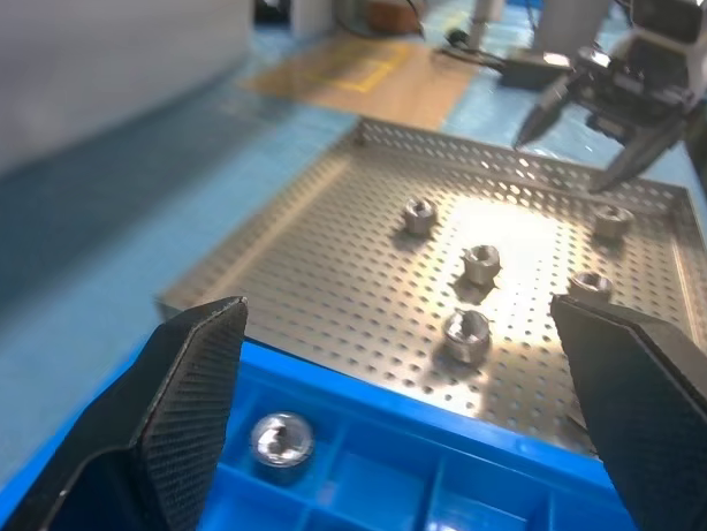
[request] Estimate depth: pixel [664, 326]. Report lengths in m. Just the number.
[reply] 0.076
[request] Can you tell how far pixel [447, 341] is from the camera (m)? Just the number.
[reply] 0.343
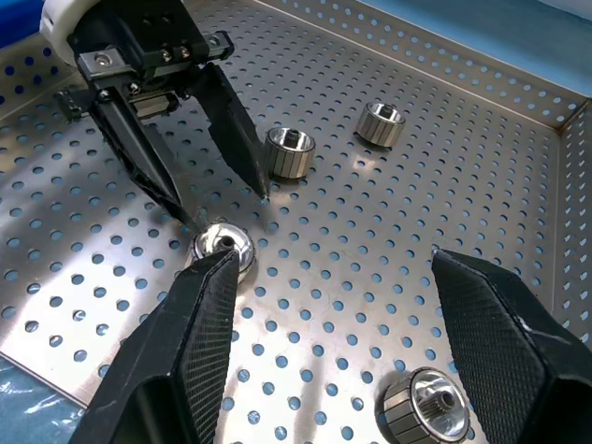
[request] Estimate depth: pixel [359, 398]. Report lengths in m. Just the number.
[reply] 0.192
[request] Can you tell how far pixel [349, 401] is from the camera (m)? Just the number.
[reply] 0.190
